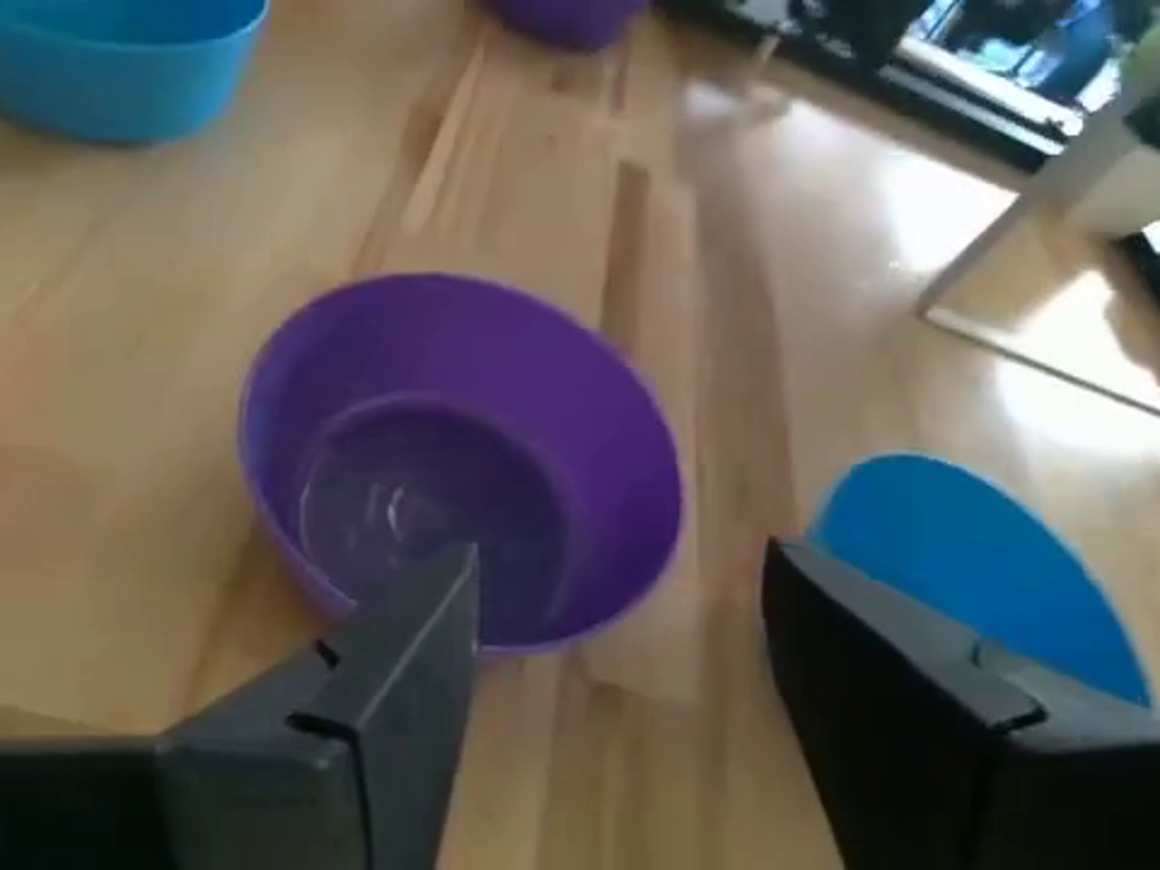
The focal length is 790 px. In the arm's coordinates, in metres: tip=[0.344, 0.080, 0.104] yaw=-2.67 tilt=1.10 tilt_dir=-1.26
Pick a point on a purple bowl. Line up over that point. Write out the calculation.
Purple bowl: pixel (453, 424)
Going straight down, the gripper lands at: (456, 808)
Error right in the picture ≈ -0.013 m
Error up in the picture ≈ 0.115 m
Picture right, in the arm's axes = (cos(yaw), sin(yaw)) = (cos(-2.67), sin(-2.67)) = (-0.891, -0.454)
Picture up, in the arm's axes = (-sin(yaw), cos(yaw)) = (0.454, -0.891)
Move = error right × picture right + error up × picture up = -0.013 × (-0.891, -0.454) + 0.115 × (0.454, -0.891) = (0.064, -0.097) m
Target = tip + move = (0.344, 0.080) + (0.064, -0.097) = (0.408, -0.017) m
Length of the move = √(0.064² + (-0.097)²) = 0.116 m
Already lined up (within 0.02 m)? 0.116 ≥ 0.02, so no
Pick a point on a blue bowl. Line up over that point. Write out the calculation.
Blue bowl: pixel (109, 71)
Going straight down, the gripper lands at: (456, 808)
Error right in the picture ≈ -0.145 m
Error up in the picture ≈ 0.201 m
Picture right, in the arm's axes = (cos(yaw), sin(yaw)) = (cos(-2.67), sin(-2.67)) = (-0.891, -0.454)
Picture up, in the arm's axes = (-sin(yaw), cos(yaw)) = (0.454, -0.891)
Move = error right × picture right + error up × picture up = -0.145 × (-0.891, -0.454) + 0.201 × (0.454, -0.891) = (0.220, -0.113) m
Target = tip + move = (0.344, 0.080) + (0.220, -0.113) = (0.564, -0.033) m
Length of the move = √(0.220² + (-0.113)²) = 0.247 m
Already lined up (within 0.02 m)? 0.247 ≥ 0.02, so no
